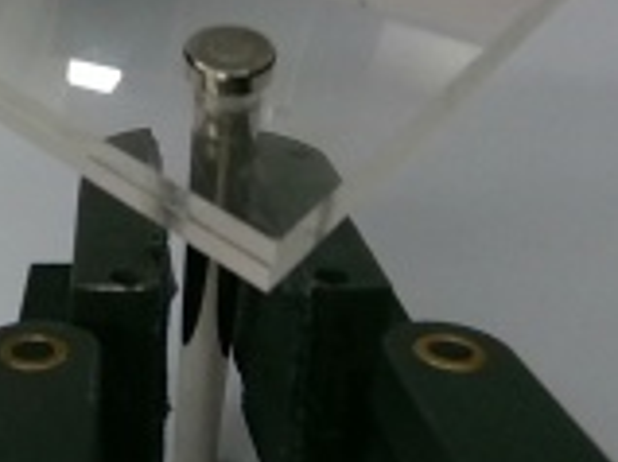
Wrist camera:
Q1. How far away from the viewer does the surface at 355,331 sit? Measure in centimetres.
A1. ~7.7 centimetres.

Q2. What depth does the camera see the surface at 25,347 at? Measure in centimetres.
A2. ~6.8 centimetres.

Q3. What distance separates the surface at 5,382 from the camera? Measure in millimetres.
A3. ~63 millimetres.

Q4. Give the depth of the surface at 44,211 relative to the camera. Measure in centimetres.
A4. ~14.3 centimetres.

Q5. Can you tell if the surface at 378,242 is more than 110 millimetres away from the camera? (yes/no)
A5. Yes.

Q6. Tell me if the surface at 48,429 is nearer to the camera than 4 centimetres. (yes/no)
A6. No.

